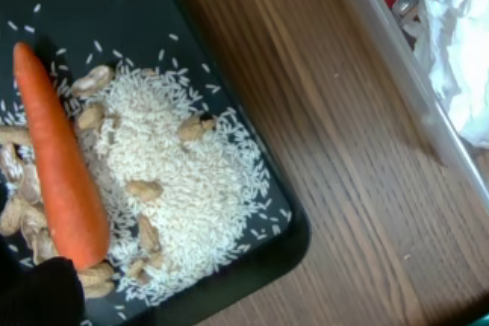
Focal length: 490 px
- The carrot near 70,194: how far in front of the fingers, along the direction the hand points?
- 15.8 cm
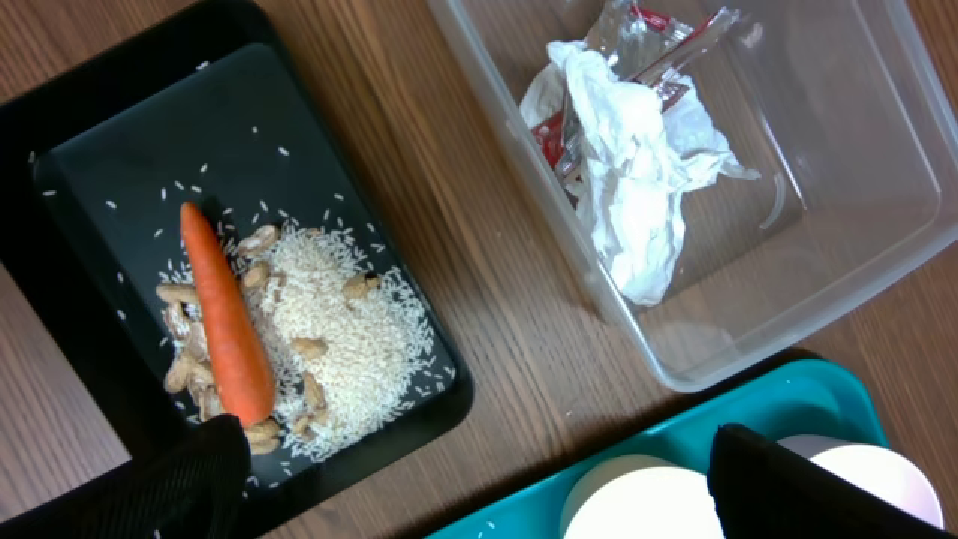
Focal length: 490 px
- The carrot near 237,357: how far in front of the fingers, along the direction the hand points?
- 15.7 cm
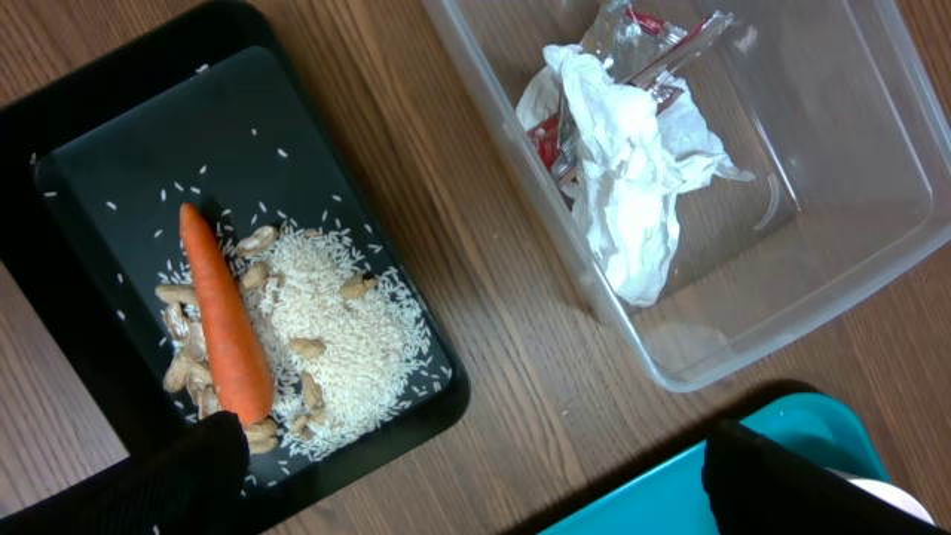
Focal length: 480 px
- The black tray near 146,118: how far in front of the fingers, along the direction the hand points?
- 23.1 cm
